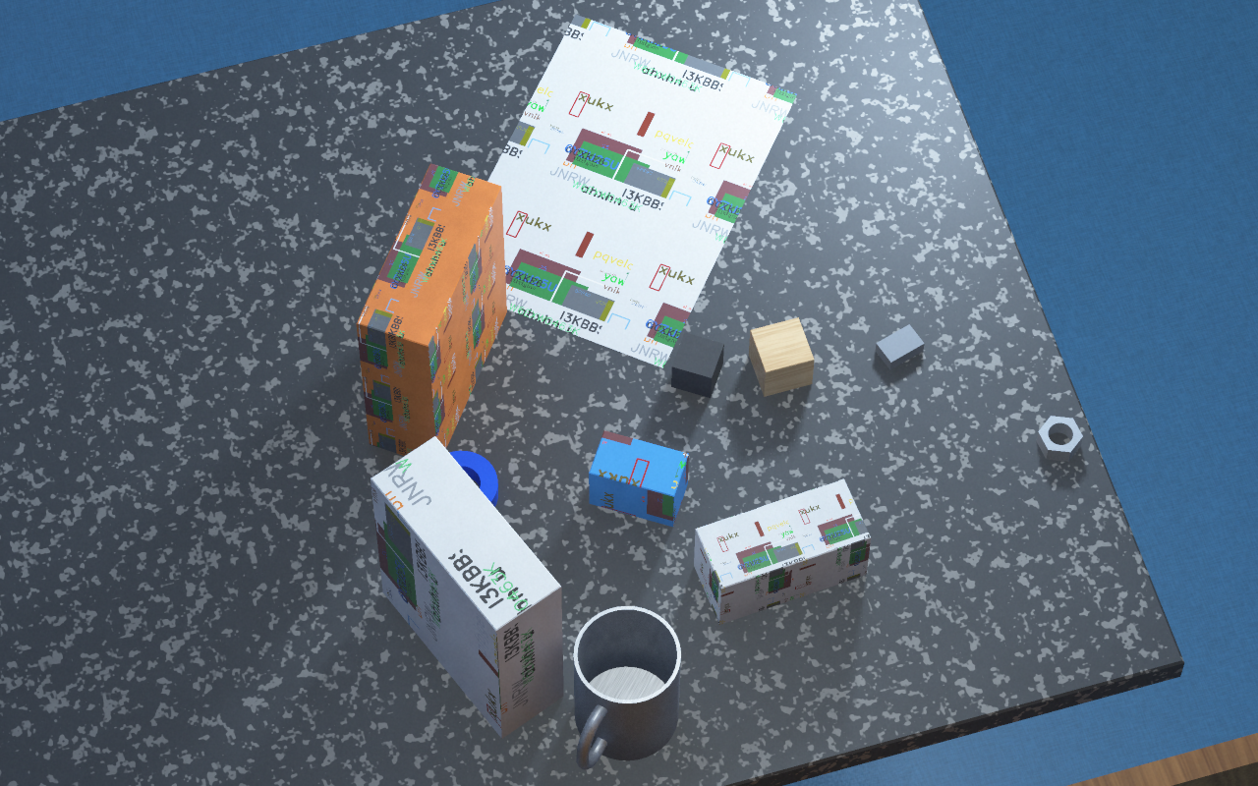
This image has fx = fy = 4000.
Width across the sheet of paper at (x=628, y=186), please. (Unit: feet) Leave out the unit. 0.7
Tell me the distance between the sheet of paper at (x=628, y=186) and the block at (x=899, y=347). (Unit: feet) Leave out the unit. 0.9
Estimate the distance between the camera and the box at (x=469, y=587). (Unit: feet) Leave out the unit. 9.9
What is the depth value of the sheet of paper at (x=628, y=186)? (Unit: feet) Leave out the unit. 11.2
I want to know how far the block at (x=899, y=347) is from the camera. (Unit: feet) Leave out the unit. 10.9
